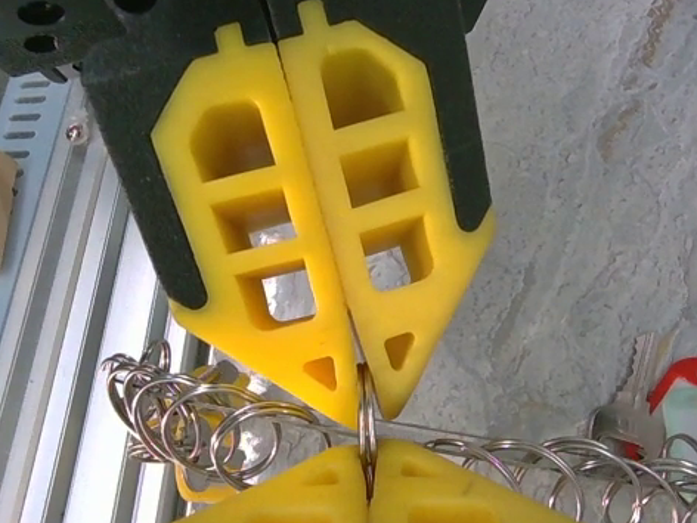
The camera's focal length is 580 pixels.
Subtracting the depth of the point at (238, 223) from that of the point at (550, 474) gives 11.5 cm.
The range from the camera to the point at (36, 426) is 24.5 cm.
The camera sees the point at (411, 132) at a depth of 8.4 cm.
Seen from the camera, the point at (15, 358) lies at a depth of 25.7 cm.
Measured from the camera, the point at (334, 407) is 9.3 cm away.
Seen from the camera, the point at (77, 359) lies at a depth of 25.3 cm.
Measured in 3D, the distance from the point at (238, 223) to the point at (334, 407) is 3.3 cm.
